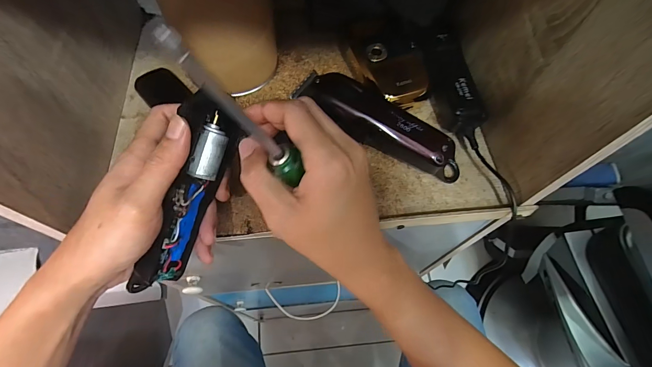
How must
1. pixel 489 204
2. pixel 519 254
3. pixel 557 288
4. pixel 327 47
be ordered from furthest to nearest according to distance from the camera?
pixel 519 254 > pixel 557 288 > pixel 327 47 > pixel 489 204

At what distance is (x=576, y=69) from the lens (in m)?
0.22

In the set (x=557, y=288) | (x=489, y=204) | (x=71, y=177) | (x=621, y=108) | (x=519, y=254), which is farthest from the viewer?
(x=519, y=254)

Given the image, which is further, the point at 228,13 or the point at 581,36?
the point at 228,13

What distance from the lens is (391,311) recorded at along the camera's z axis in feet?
0.79

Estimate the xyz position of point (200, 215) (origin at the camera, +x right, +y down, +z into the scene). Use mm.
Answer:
(-104, 26, 269)

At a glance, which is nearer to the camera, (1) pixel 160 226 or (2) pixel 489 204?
(1) pixel 160 226

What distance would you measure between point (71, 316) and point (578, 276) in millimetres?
825

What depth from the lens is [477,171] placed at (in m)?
0.32

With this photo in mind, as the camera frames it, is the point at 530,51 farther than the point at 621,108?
Yes

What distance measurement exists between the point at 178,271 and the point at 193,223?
1.61 inches

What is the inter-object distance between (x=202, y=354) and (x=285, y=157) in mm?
509

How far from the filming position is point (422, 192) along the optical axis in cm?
31.0

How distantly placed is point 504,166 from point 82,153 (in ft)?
1.23

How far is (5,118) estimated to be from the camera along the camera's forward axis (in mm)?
202

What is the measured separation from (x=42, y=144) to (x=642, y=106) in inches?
15.01

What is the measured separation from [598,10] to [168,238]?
331 millimetres

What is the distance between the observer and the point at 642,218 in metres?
0.43

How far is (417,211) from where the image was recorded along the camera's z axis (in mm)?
302

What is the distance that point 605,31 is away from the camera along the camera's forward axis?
0.661 ft

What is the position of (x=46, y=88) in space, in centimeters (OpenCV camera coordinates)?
(-20.3, -6.9, 23.5)

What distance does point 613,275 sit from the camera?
23.51 inches

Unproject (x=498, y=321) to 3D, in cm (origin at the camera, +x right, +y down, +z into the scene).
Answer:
(54.9, 43.7, 103.0)
